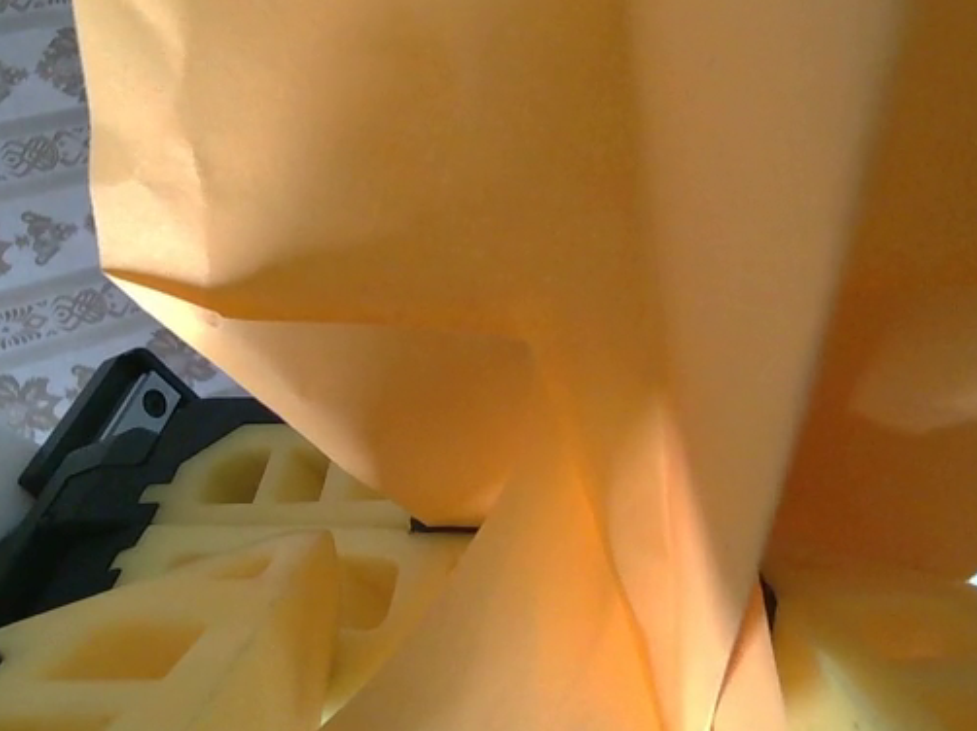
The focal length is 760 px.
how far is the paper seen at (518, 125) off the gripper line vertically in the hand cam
2.1 inches up
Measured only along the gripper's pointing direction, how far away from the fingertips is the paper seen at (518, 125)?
0.3 inches
